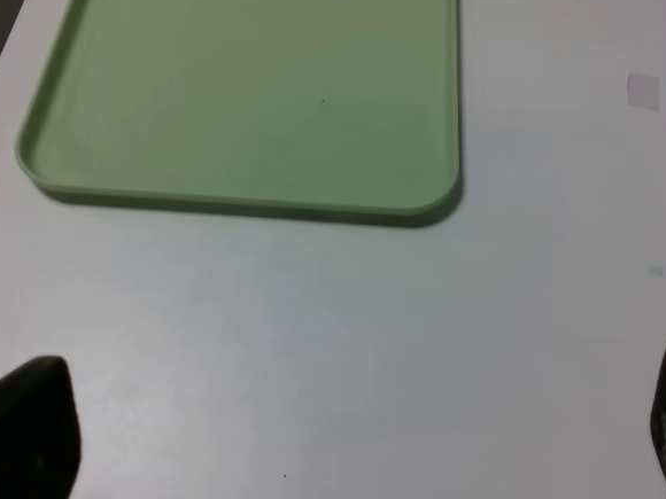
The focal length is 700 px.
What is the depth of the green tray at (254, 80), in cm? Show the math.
Physical size: about 27.5 cm
Edge pixels: (39, 86), (457, 86)
Size in pixels = 457 - 39 = 418 px
Depth = focal length * physical size / size in pixels = 700 * 27.5 / 418 = 46.1 cm
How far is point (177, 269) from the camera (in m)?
0.401
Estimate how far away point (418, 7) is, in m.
0.510
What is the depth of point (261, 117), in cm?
45.6
